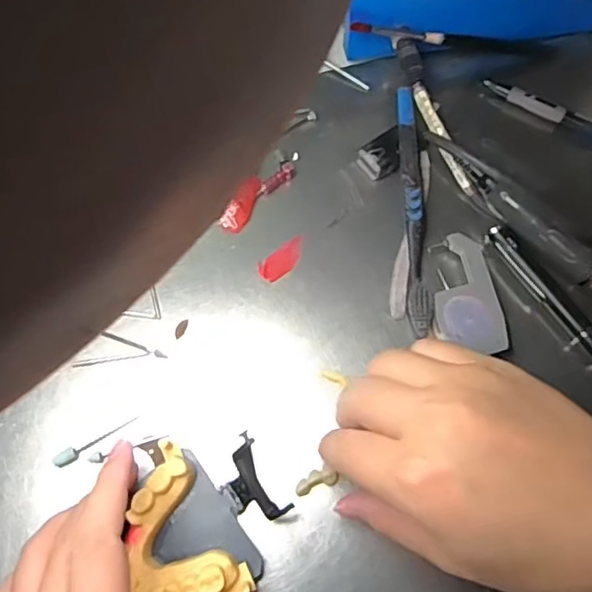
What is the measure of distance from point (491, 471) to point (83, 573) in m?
0.157

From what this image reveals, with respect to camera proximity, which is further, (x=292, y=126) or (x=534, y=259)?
(x=292, y=126)

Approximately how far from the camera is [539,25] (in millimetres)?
437

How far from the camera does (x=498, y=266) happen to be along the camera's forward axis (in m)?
0.378

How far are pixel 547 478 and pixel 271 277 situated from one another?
7.71 inches

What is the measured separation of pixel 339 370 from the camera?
34.7cm

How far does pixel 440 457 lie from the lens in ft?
0.738

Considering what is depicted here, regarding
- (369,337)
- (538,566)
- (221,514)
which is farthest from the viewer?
(369,337)

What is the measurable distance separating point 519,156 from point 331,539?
271mm

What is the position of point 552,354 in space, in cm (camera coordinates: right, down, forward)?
(15.2, 3.3, 36.0)

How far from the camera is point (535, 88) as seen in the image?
1.432ft

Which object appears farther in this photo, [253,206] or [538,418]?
[253,206]

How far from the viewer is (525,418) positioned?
232mm

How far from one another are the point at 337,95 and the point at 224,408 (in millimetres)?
232

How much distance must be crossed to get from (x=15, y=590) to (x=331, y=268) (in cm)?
23.0

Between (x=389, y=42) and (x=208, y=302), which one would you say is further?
(x=389, y=42)

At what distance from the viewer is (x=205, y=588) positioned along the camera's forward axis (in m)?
0.273

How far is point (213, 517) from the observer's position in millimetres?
308

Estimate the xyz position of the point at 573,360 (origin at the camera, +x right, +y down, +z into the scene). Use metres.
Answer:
(0.163, 0.037, 0.357)

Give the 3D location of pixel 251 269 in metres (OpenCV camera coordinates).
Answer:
(-0.028, -0.018, 0.367)

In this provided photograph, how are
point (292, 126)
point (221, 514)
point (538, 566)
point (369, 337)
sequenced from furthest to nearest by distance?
1. point (292, 126)
2. point (369, 337)
3. point (221, 514)
4. point (538, 566)

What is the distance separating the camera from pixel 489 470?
0.728 feet

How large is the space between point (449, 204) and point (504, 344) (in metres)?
0.110
